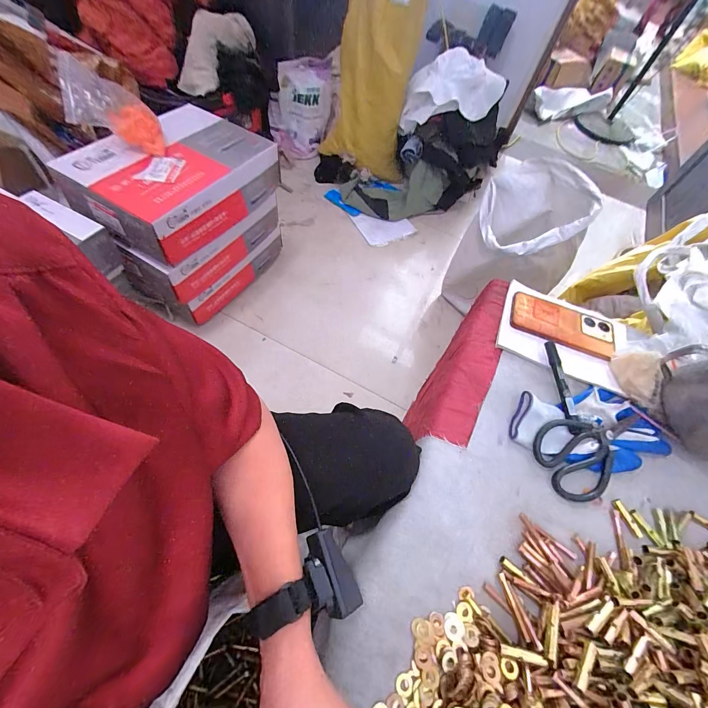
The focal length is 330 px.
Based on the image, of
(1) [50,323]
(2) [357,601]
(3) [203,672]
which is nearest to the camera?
(1) [50,323]

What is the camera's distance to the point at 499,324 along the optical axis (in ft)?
1.724

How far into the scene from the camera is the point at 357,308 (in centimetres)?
108.5

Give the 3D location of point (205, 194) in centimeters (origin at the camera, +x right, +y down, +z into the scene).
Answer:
(-30.2, -32.5, 67.2)

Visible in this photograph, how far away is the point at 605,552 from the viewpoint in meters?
0.376

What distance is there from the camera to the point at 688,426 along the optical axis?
0.412 m

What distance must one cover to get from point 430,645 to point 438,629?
0.050 feet

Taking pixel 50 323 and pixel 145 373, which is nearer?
pixel 50 323

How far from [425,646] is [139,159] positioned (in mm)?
904

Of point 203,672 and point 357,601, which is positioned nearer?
point 357,601

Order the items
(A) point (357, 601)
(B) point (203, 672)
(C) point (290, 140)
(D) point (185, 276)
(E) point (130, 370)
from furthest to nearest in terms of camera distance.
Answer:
(C) point (290, 140) → (D) point (185, 276) → (B) point (203, 672) → (A) point (357, 601) → (E) point (130, 370)

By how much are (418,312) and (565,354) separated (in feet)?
1.994

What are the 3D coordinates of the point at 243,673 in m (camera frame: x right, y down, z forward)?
(-0.176, 0.508, 0.523)

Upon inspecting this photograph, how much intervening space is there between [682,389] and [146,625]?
2.051ft

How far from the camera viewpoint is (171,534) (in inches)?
10.03

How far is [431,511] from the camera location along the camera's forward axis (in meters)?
0.379

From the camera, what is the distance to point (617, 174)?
1.868m

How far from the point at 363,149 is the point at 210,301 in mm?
787

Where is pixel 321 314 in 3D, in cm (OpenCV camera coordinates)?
(-10.3, -12.5, 104.7)

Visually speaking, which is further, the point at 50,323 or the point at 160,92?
the point at 160,92

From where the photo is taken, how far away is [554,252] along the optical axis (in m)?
0.832

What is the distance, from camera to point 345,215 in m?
1.247

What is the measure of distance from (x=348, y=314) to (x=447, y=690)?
88.6 cm
